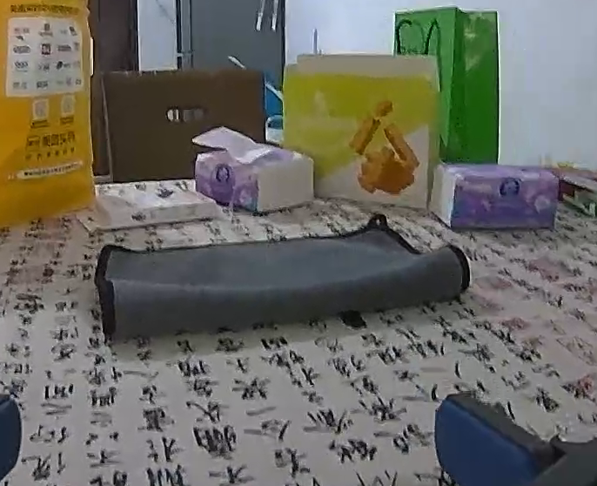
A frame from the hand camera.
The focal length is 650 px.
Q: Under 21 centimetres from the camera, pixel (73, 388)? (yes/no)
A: no
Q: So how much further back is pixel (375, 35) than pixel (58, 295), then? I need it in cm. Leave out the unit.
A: 166.9
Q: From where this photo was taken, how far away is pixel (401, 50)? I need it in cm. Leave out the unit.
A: 96.8
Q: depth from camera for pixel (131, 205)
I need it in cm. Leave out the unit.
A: 75.2
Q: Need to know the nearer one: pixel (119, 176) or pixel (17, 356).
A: pixel (17, 356)
